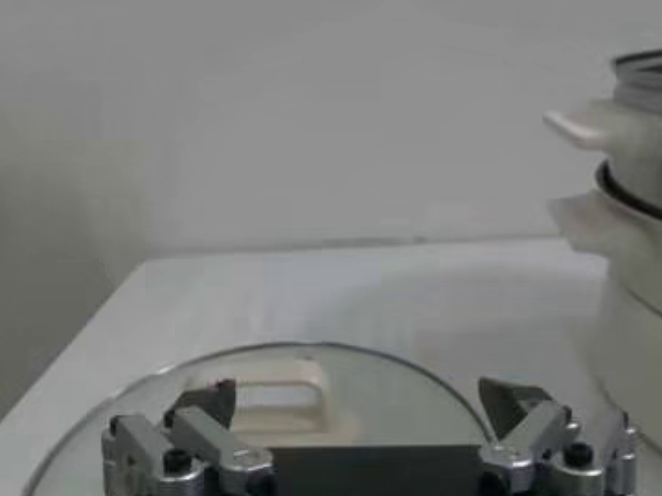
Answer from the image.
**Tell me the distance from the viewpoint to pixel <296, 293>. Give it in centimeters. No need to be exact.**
61 centimeters

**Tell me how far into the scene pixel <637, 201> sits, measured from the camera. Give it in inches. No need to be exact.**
13 inches

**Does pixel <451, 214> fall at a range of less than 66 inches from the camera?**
yes

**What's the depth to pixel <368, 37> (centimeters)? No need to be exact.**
64 centimeters

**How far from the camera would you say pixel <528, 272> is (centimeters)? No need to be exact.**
62 centimeters

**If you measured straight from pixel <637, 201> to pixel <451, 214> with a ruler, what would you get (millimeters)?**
372 millimeters

